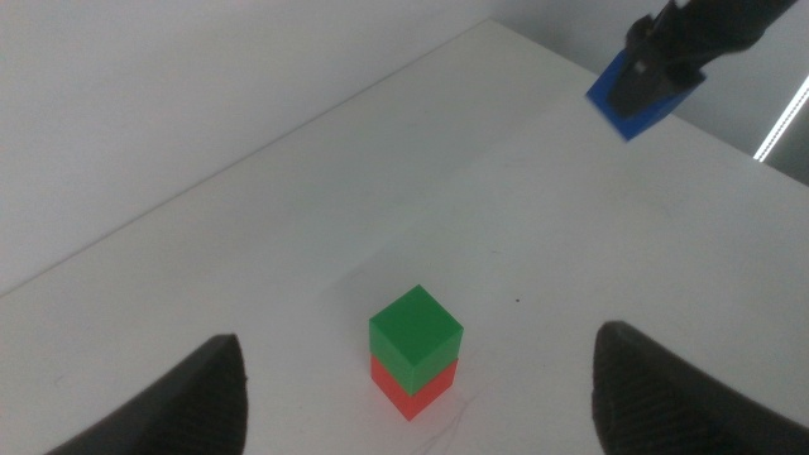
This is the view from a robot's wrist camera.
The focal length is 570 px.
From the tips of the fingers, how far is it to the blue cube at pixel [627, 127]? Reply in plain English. From the fingertips, the distance to the blue cube at pixel [627, 127] comes to 0.322 m.
